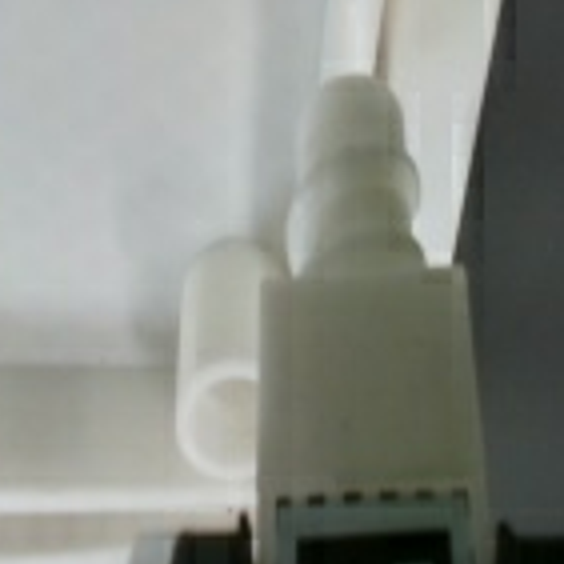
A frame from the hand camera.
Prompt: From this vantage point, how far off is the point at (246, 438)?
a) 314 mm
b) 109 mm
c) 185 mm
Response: c)

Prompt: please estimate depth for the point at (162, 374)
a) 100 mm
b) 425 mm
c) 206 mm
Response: c)

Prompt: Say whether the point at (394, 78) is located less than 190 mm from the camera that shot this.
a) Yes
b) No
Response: a)

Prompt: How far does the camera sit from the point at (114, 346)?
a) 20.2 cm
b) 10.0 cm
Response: a)

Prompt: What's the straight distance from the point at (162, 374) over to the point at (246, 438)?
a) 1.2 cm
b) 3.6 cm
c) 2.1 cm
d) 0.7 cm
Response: b)

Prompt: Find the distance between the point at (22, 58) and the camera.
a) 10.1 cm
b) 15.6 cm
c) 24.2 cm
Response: b)

